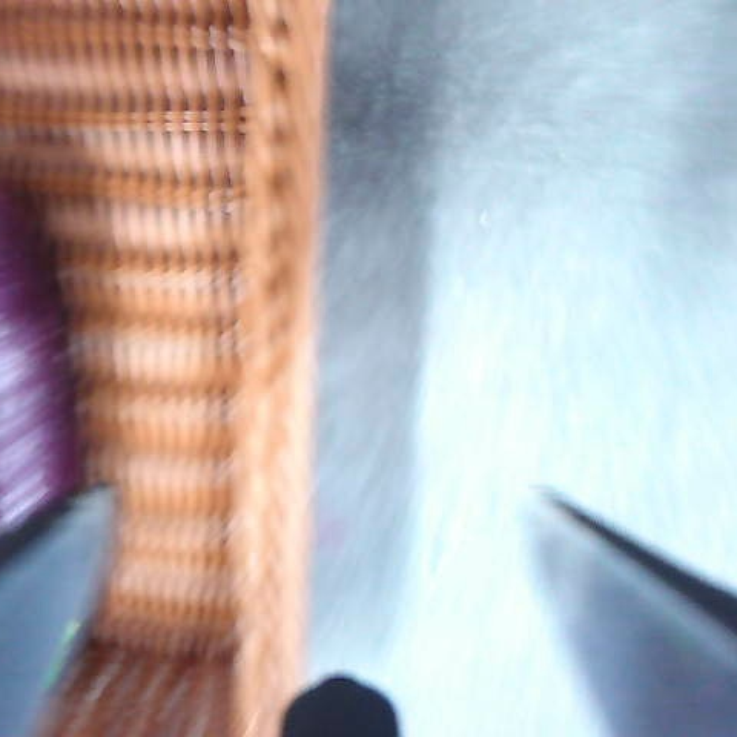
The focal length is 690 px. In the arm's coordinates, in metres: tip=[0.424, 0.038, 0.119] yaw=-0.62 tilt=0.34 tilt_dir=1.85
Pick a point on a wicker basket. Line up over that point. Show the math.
Wicker basket: at (154, 123)
Spot straight below the gripper: (414, 395)
Gap right in the image ≈ -0.079 m
Gap up in the image ≈ 0.086 m
Image right, in the arm's axes = (cos(yaw), sin(yaw)) = (cos(-0.62), sin(-0.62)) = (0.814, -0.581)
Image up, in the arm's axes = (-sin(yaw), cos(yaw)) = (0.581, 0.814)
Move = gap right · image right + gap up · image up = -0.079 · (0.814, -0.581) + 0.086 · (0.581, 0.814) = (-0.014, 0.116) m
Target = tip + move = (0.424, 0.038) + (-0.014, 0.116) = (0.410, 0.154) m
Length of the move = √((-0.014)² + 0.116²) = 0.117 m
Lined up before the move (within 0.02 m)? 0.117 ≥ 0.02, so no
